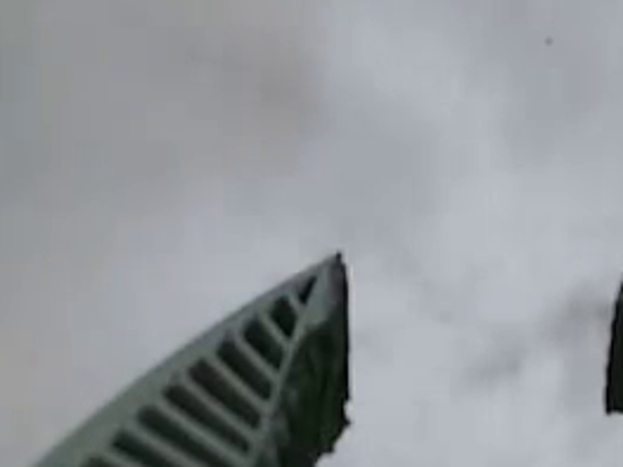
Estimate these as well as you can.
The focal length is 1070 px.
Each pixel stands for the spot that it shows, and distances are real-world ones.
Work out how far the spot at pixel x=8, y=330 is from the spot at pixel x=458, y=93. 2.6 inches
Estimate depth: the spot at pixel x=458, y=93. 5.4 inches
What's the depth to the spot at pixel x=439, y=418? 6.0 inches
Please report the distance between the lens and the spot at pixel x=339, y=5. 5.3 inches
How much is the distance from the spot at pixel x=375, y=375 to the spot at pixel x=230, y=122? 1.6 inches
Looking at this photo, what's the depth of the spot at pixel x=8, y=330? 5.8 inches
